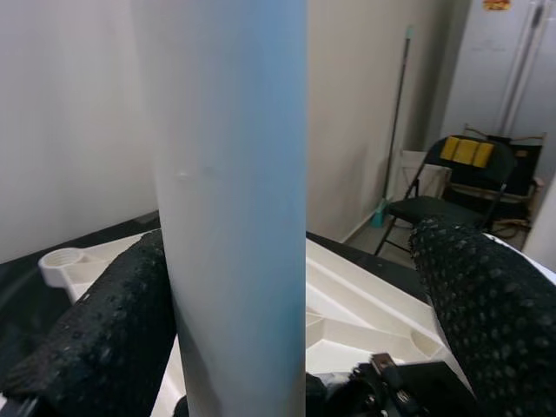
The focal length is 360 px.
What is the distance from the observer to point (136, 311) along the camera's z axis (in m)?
0.07

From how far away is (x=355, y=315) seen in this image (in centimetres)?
47.3

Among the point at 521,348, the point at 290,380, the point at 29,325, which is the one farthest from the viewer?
the point at 29,325

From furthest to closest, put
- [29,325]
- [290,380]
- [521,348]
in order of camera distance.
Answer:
[29,325] → [290,380] → [521,348]

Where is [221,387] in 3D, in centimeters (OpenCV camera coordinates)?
(-1.4, 4.1, 8.0)

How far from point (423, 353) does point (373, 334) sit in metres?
0.06

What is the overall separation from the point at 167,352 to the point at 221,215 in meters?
0.03

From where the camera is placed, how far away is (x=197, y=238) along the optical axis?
6.9 cm

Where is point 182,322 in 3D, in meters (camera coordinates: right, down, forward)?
(-0.022, 0.026, 0.079)

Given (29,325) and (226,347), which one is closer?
(226,347)

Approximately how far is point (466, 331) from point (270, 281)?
0.04m

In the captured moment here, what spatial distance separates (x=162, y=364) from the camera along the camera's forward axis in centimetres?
7.5

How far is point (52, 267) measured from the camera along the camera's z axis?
1.769 ft

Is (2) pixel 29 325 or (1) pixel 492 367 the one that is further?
(2) pixel 29 325

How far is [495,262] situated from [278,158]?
4.9 cm

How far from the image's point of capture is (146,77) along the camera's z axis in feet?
0.21

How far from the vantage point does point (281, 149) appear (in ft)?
0.22

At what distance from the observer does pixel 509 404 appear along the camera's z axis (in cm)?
6.3

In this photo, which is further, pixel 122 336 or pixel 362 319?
pixel 362 319

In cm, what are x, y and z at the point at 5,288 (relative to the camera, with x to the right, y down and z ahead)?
(-38.8, 11.4, 49.7)

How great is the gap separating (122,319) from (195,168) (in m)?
0.03

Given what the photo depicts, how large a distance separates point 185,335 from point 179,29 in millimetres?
63

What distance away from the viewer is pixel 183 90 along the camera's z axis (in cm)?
6.2
